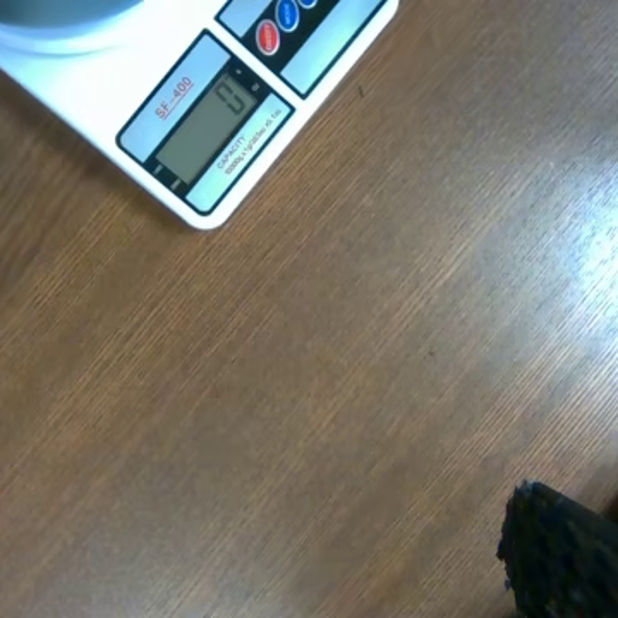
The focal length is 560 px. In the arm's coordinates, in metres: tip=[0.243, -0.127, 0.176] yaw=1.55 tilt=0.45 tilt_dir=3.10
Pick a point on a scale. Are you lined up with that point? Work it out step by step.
Scale: at (187, 83)
Going straight down, the gripper lands at: (248, 376)
Error right in the picture ≈ -0.031 m
Error up in the picture ≈ 0.137 m
Picture right, in the arm's axes = (cos(yaw), sin(yaw)) = (cos(1.55), sin(1.55)) = (0.021, 1.000)
Picture up, in the arm's axes = (-sin(yaw), cos(yaw)) = (-1.000, 0.021)
Move = error right × picture right + error up × picture up = -0.031 × (0.021, 1.000) + 0.137 × (-1.000, 0.021) = (-0.138, -0.028) m
Target = tip + move = (0.243, -0.127) + (-0.138, -0.028) = (0.105, -0.155) m
Distance to move = √((-0.138)² + (-0.028)²) = 0.141 m
Lined up (within 0.02 m)? 0.141 ≥ 0.02, so no
